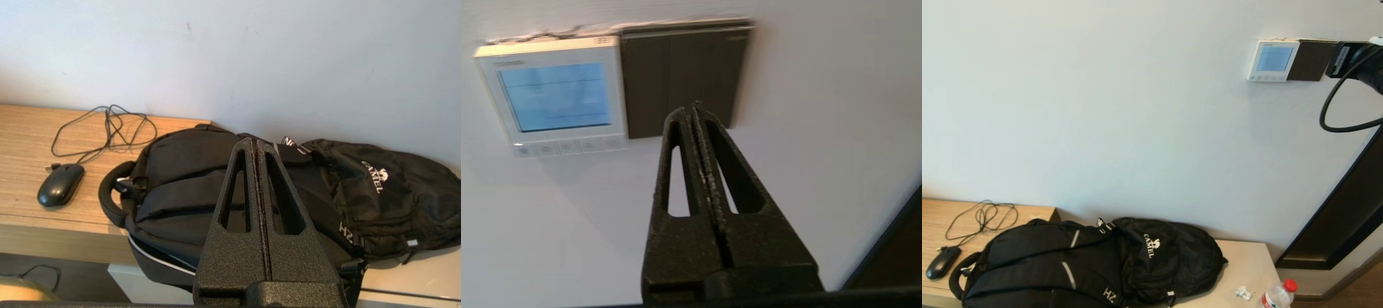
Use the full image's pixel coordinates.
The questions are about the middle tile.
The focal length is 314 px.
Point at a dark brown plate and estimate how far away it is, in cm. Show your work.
Pixel: (684, 78)
Edge pixels: (624, 85), (739, 75)
Span in pixels = sqrt((739 - 624)**2 + (85 - 75)**2) = 115 px
Real span ~ 8.9 cm
Distance = focal length * real span / span in pixels = 314 * 8.9 / 115 = 24.3 cm
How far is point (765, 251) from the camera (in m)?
0.074
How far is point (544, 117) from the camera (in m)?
0.243
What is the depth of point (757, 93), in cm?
26.1
